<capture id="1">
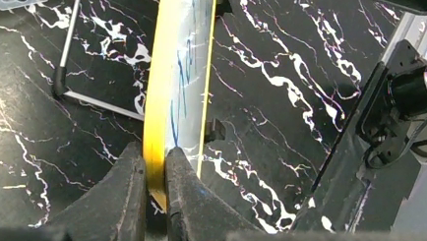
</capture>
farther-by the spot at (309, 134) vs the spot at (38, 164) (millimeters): 179
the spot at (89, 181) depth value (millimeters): 360
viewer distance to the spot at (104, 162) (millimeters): 372
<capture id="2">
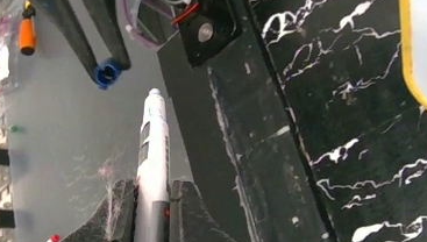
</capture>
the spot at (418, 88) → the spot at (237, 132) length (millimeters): 184
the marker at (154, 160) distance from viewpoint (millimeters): 150
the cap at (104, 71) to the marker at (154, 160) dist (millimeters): 112
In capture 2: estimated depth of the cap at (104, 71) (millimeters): 249
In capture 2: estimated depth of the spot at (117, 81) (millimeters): 627
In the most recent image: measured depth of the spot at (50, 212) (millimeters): 690
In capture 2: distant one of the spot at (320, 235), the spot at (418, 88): spot at (320, 235)
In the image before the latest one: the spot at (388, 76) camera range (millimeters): 599
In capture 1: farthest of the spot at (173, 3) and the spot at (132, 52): spot at (132, 52)
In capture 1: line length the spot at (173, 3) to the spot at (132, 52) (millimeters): 280
